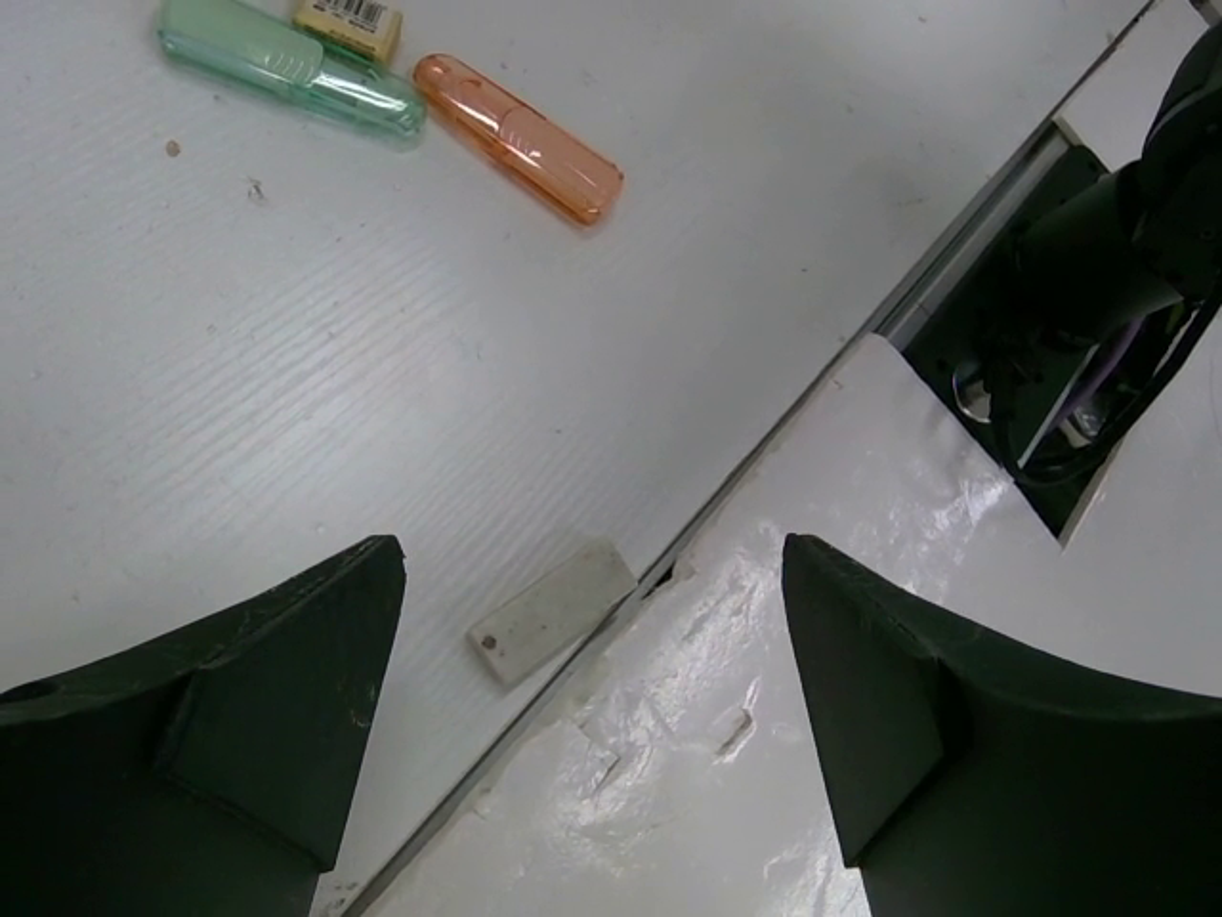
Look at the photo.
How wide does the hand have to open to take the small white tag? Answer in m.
0.022 meters.
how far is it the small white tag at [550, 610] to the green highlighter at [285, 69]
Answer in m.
0.198 meters.
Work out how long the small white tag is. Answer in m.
0.055 meters.
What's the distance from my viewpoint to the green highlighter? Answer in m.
0.245 meters.
